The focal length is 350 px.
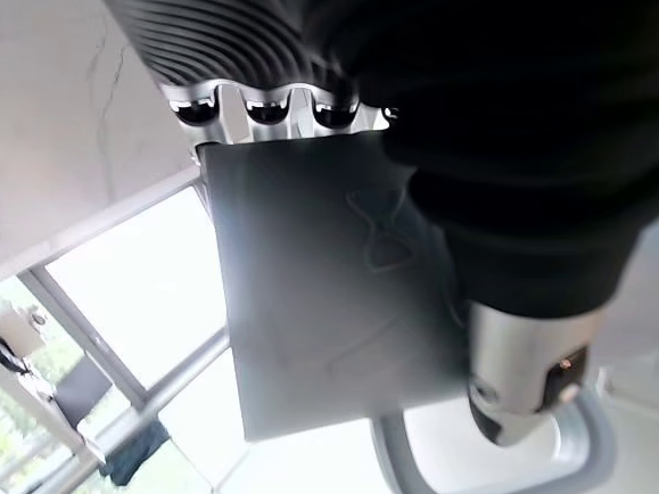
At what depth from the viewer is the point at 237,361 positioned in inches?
3.84

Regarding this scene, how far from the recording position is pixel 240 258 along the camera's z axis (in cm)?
8.9

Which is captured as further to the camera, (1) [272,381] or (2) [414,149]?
(1) [272,381]

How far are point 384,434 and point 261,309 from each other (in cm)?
5.3

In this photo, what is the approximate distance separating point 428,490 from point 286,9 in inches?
5.08

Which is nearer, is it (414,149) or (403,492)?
(414,149)

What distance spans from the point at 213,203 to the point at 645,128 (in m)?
0.085

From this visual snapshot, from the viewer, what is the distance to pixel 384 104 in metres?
0.071

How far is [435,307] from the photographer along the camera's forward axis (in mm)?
95

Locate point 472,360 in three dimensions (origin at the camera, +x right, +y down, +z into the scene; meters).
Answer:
(0.038, 0.030, 0.093)

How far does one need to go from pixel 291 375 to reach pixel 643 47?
95mm

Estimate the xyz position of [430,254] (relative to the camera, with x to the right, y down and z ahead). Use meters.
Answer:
(0.026, 0.002, 0.092)

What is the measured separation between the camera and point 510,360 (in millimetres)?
82

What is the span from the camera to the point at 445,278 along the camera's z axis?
3.59 inches

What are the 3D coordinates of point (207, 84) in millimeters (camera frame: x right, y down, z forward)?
(-39, -51, 116)

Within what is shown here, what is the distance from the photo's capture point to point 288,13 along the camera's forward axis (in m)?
0.072

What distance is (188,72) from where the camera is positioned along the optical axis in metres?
0.110

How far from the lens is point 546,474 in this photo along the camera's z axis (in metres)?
0.129

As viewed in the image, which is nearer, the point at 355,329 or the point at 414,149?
the point at 414,149

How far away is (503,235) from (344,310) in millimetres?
47

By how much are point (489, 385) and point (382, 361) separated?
0.093 ft
